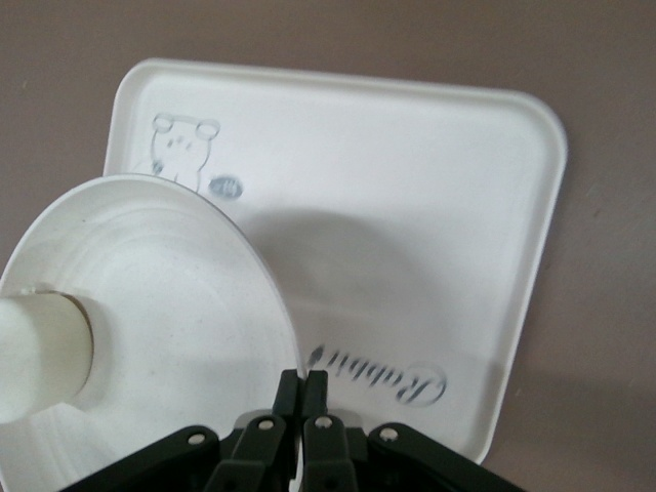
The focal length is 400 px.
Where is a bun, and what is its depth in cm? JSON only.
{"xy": [36, 354], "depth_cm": 17.7}
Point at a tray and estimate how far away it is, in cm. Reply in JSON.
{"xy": [410, 226], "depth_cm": 23.5}
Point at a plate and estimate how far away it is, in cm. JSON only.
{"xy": [174, 308], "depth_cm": 19.5}
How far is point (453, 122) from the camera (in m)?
0.226
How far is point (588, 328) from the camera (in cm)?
21.0
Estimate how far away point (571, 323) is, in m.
0.212
